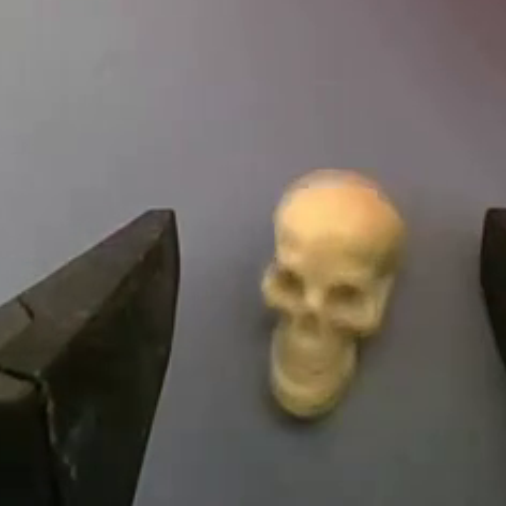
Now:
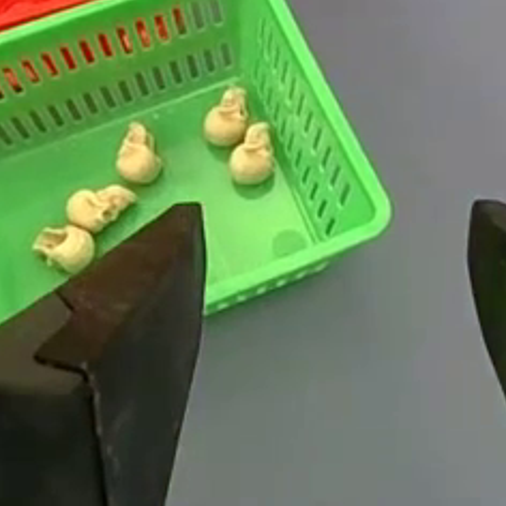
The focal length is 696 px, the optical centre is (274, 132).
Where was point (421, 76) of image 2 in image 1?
out of view
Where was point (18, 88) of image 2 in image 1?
out of view
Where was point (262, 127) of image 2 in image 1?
out of view
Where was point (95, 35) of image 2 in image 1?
out of view
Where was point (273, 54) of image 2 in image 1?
out of view
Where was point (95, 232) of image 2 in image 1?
out of view
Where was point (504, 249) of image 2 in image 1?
on the gripper
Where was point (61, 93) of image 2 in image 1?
out of view
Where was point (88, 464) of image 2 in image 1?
on the gripper
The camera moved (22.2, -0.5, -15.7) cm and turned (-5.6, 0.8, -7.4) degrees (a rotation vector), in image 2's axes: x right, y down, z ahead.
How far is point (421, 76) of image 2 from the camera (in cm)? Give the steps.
In image 1: out of view, so can't triangulate
Depth ≈ 28.2 cm
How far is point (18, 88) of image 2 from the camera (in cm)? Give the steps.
In image 1: out of view, so can't triangulate
Depth ≈ 24.6 cm
